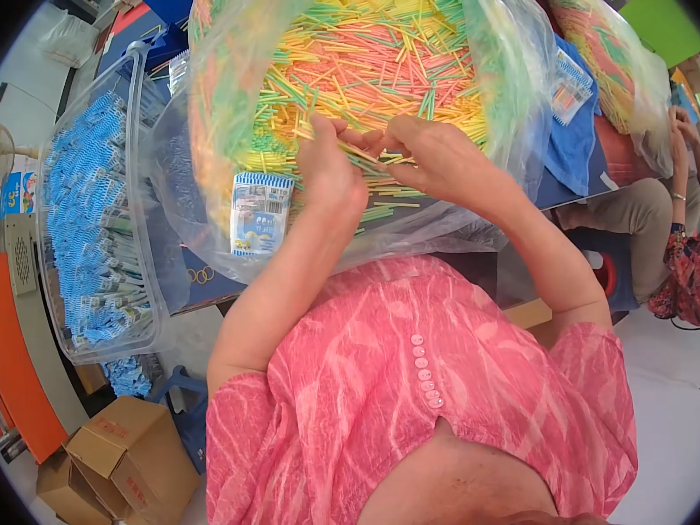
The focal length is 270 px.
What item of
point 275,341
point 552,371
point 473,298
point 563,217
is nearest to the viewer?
point 552,371

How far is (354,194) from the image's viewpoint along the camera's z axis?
0.253 m

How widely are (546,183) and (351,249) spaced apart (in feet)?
1.233

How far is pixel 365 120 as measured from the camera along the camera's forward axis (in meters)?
0.331

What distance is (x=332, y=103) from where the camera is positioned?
318 millimetres

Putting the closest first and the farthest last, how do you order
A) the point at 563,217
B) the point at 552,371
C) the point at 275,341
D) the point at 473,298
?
the point at 552,371
the point at 275,341
the point at 473,298
the point at 563,217

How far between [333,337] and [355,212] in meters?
0.122

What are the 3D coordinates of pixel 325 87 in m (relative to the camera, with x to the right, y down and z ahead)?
(-0.037, -0.240, 0.313)

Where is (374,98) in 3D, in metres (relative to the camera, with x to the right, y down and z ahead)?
(0.031, -0.225, 0.321)

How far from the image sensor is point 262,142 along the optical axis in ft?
1.025

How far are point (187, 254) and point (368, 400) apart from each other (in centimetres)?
34.6

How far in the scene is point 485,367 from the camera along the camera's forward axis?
7.31 inches

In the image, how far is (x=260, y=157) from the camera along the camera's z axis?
12.43 inches

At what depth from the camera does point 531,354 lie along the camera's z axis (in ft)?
0.654

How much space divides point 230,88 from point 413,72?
0.251 meters

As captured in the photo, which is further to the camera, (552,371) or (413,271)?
(413,271)

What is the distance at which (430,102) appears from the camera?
32.2 cm

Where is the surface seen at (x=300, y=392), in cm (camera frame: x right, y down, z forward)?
(-3.8, 9.8, 18.5)

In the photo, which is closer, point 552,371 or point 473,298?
point 552,371

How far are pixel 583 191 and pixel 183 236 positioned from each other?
674 mm

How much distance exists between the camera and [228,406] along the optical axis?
20.1 cm

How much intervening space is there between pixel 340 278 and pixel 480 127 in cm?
29.3
